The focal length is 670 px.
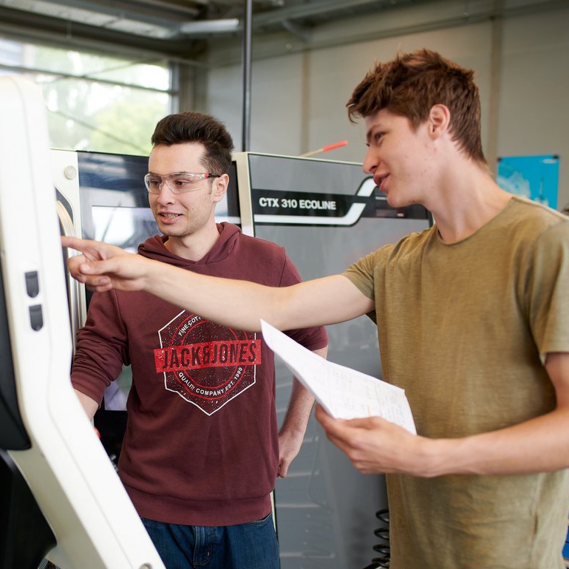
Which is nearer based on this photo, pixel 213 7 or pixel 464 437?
pixel 464 437

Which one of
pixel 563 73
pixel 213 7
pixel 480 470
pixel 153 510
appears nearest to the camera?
pixel 480 470

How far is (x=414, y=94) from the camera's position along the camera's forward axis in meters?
1.08

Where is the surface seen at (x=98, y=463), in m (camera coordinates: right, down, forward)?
(-0.20, 0.20, 0.73)

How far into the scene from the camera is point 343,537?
2.24 m

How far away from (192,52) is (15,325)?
897 centimetres

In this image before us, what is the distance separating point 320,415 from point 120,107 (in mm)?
8116

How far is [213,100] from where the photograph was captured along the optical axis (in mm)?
9012

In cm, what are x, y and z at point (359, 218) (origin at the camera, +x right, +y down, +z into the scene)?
(26, -23, 233)

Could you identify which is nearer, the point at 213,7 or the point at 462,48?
the point at 462,48

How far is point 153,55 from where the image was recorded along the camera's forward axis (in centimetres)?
843

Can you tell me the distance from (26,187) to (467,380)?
0.69 m

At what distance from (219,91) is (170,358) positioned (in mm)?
7944

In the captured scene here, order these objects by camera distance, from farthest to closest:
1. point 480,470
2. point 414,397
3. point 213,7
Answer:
point 213,7 > point 414,397 > point 480,470

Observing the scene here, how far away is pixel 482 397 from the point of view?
101 cm

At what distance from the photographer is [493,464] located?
35.6 inches

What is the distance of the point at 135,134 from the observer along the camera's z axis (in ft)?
28.1

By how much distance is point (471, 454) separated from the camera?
904 mm

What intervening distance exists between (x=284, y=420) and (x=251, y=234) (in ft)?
1.78

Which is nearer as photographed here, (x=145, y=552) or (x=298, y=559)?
(x=145, y=552)

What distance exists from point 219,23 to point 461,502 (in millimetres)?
7022

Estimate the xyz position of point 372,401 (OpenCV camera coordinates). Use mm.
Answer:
(129, 171, 974)

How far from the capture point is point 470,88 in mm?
1108
